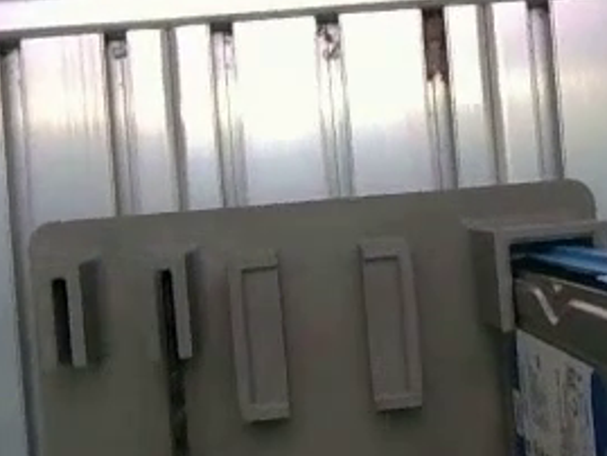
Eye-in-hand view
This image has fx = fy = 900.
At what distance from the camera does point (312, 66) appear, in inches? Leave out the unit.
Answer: 13.0
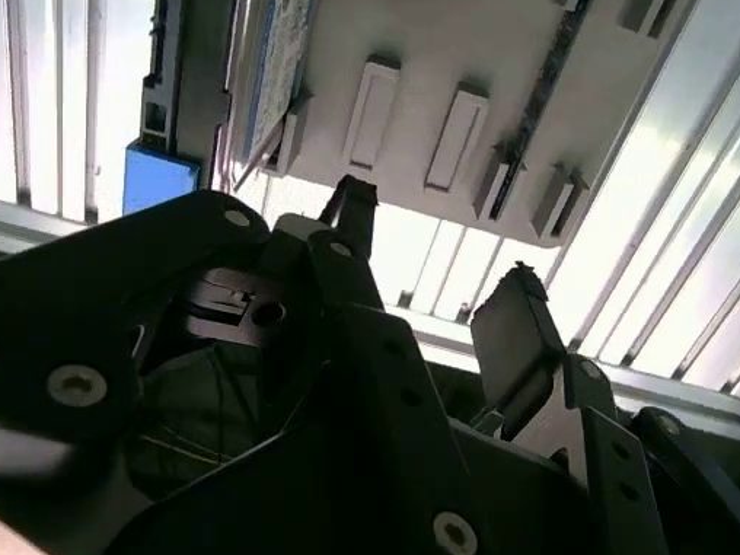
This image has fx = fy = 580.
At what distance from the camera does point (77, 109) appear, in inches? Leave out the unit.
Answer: 12.7
